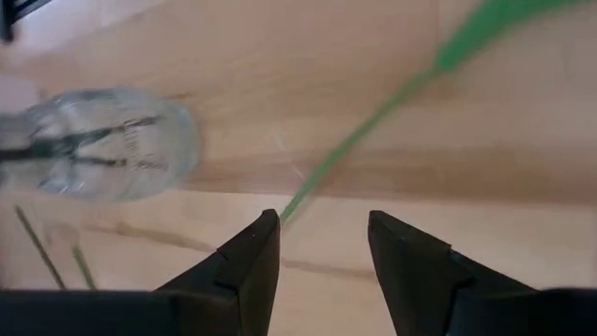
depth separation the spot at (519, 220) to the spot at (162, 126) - 6.2 cm
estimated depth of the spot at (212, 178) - 22.9 cm
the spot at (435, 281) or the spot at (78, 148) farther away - the spot at (78, 148)
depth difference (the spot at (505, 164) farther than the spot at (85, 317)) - 9.8 cm
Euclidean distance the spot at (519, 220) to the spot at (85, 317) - 15.4 cm
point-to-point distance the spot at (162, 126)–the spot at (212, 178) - 5.3 cm
